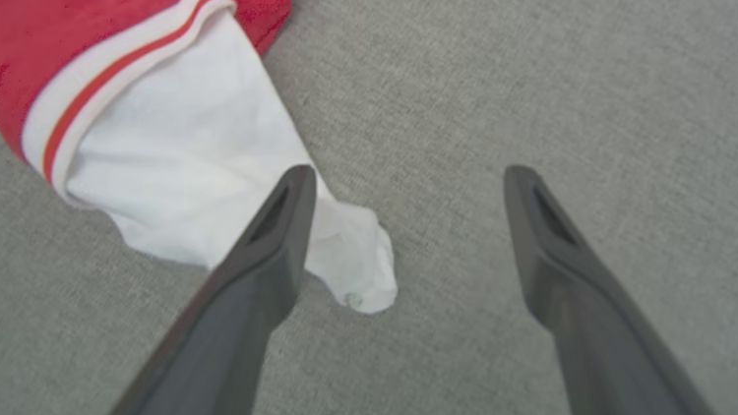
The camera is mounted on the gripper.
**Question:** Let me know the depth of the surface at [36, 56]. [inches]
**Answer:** About 5.6 inches.

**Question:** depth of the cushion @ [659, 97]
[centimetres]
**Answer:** About 18.7 centimetres.

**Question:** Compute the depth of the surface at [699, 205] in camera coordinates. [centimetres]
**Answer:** About 18.1 centimetres.

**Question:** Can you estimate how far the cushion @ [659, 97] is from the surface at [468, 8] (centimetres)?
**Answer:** About 8.8 centimetres.

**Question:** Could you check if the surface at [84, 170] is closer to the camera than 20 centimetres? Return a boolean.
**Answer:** True

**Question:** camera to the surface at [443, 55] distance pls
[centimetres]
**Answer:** About 18.1 centimetres.

